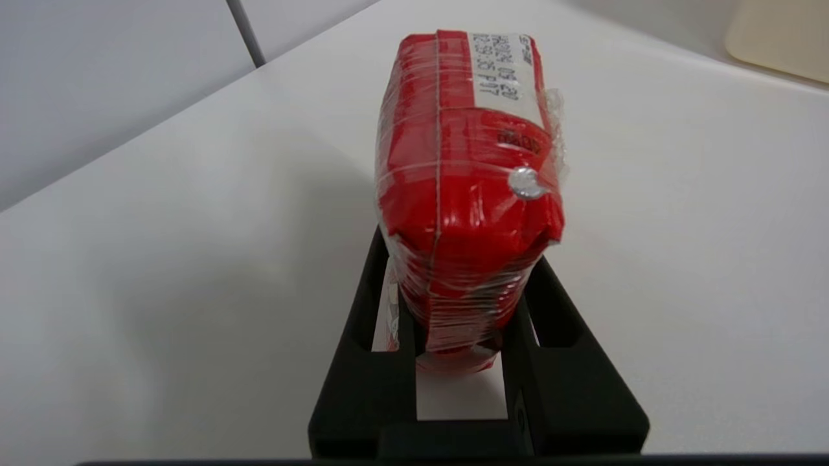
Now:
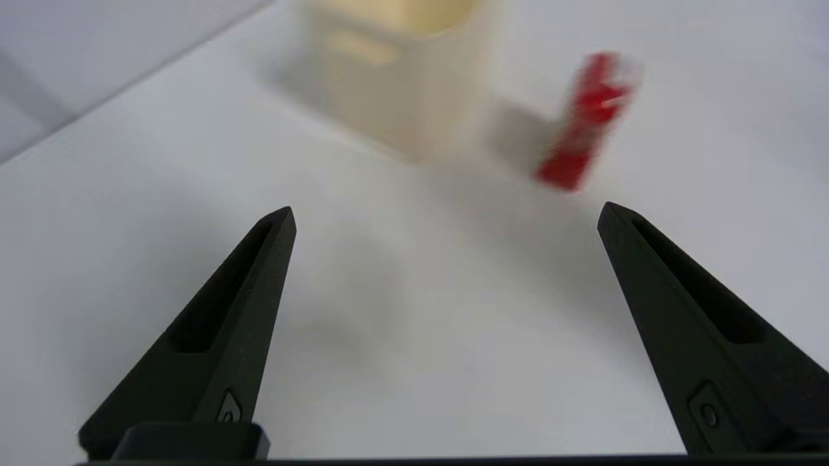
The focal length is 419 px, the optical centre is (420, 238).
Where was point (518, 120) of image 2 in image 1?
out of view
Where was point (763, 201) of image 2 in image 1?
out of view
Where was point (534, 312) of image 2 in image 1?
out of view
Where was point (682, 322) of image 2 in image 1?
on the gripper
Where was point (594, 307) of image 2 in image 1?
out of view
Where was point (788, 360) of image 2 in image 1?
on the gripper
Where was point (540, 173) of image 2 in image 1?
out of view
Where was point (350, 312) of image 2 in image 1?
out of view
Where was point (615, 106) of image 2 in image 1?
out of view
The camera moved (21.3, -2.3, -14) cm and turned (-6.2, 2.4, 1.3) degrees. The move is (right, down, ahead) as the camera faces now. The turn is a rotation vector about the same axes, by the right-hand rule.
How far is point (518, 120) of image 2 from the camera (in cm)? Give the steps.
Match in image 1: out of view, so can't triangulate
Estimated depth ≈ 34.8 cm
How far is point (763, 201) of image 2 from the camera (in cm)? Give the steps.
Match in image 1: out of view, so can't triangulate
Estimated depth ≈ 30.9 cm
